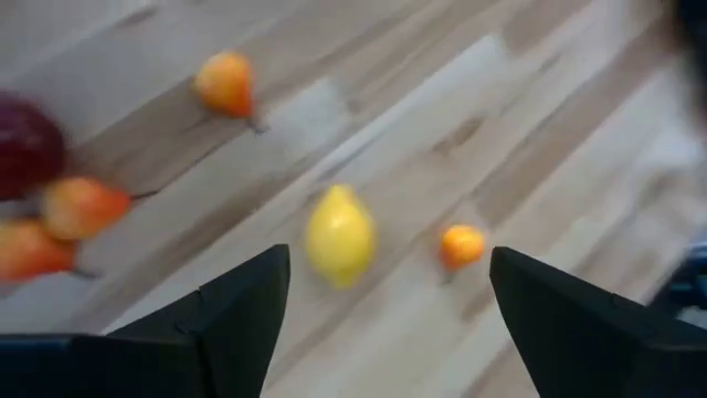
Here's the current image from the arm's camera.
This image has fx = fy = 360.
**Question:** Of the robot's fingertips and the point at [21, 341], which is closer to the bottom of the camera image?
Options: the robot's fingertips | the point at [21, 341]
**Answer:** the point at [21, 341]

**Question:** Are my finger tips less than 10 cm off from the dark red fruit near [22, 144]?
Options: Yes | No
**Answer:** No

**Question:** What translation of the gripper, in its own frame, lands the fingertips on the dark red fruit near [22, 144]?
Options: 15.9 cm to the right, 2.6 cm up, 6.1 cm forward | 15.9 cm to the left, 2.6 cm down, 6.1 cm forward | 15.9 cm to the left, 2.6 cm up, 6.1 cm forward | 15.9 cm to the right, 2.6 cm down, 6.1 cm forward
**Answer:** 15.9 cm to the left, 2.6 cm up, 6.1 cm forward

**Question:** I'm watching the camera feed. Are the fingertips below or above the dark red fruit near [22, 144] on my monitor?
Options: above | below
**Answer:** below

